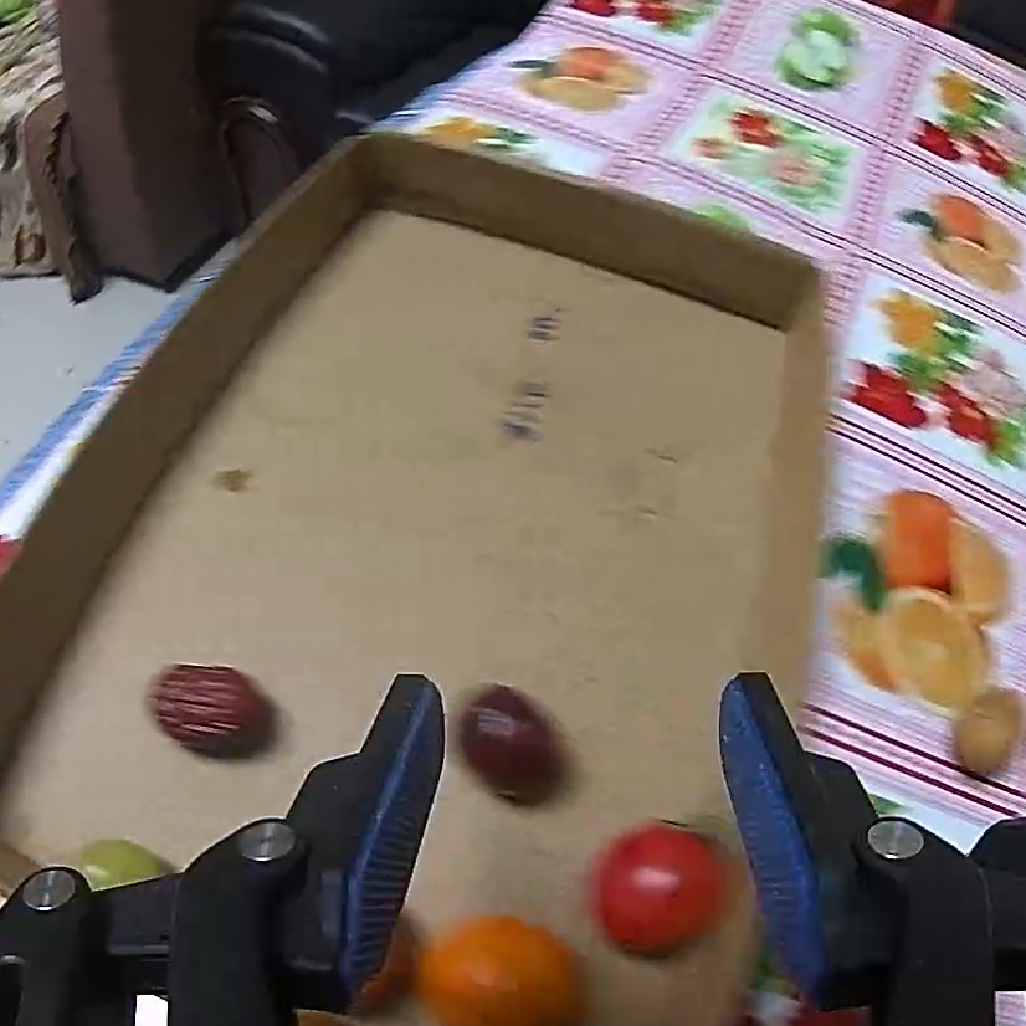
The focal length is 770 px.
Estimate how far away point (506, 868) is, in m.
0.181
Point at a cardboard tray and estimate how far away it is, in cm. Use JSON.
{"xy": [793, 303], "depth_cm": 30.2}
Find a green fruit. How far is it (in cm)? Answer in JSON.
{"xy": [122, 858], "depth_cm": 14.9}
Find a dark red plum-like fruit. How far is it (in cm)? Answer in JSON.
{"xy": [509, 744], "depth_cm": 17.8}
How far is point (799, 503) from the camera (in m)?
0.235
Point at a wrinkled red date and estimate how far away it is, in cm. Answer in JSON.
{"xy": [209, 709], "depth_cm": 17.5}
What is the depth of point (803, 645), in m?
0.194
